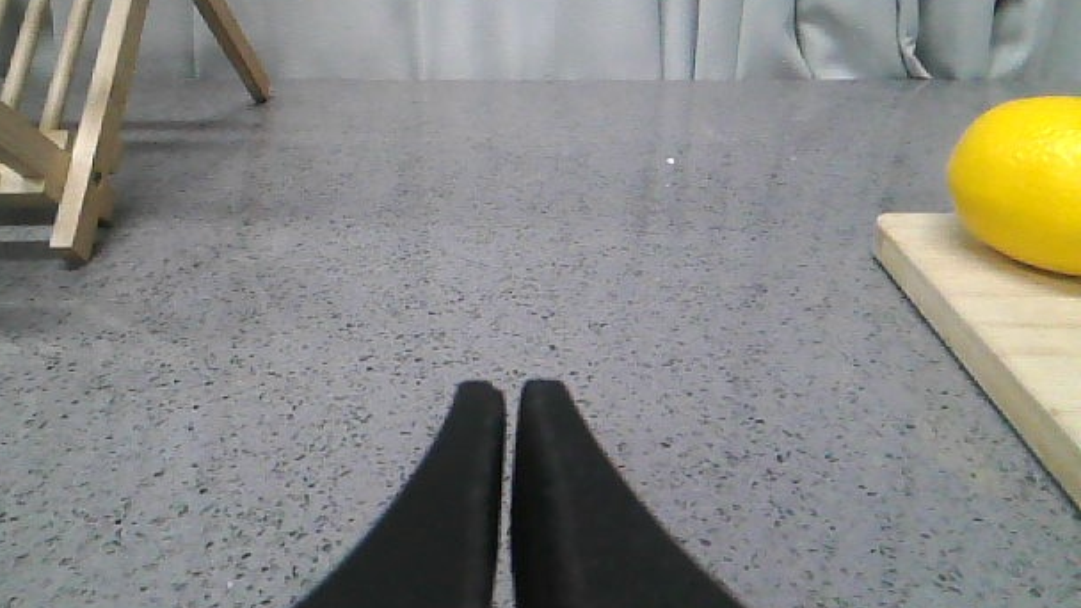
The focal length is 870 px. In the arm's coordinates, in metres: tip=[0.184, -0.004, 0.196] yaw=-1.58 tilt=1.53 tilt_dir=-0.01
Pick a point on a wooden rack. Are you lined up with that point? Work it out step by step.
Wooden rack: pixel (116, 48)
Spot straight below the gripper: below the picture
Offset right in the picture ≈ -0.184 m
Offset up in the picture ≈ 0.326 m
Picture right, in the arm's axes = (cos(yaw), sin(yaw)) = (cos(-1.58), sin(-1.58)) = (-0.009, -1.000)
Picture up, in the arm's axes = (-sin(yaw), cos(yaw)) = (1.000, -0.009)
Move = offset right × picture right + offset up × picture up = -0.184 × (-0.009, -1.000) + 0.326 × (1.000, -0.009) = (0.328, 0.181) m
New position = tip + move = (0.184, -0.004) + (0.328, 0.181) = (0.512, 0.177) m
Length of the move = √(0.328² + 0.181²) = 0.375 m
Lined up (within 0.02 m)? 0.375 ≥ 0.02, so no
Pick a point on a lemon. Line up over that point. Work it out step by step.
Lemon: pixel (1026, 180)
Spot straight below the gripper: below the picture
Offset right in the picture ≈ 0.184 m
Offset up in the picture ≈ 0.193 m
Picture right, in the arm's axes = (cos(yaw), sin(yaw)) = (cos(-1.58), sin(-1.58)) = (-0.009, -1.000)
Picture up, in the arm's axes = (-sin(yaw), cos(yaw)) = (1.000, -0.009)
Move = offset right × picture right + offset up × picture up = 0.184 × (-0.009, -1.000) + 0.193 × (1.000, -0.009) = (0.191, -0.186) m
New position = tip + move = (0.184, -0.004) + (0.191, -0.186) = (0.375, -0.190) m
Length of the move = √(0.191² + (-0.186)²) = 0.267 m
Lined up before the move (within 0.02 m)? 0.267 ≥ 0.02, so no
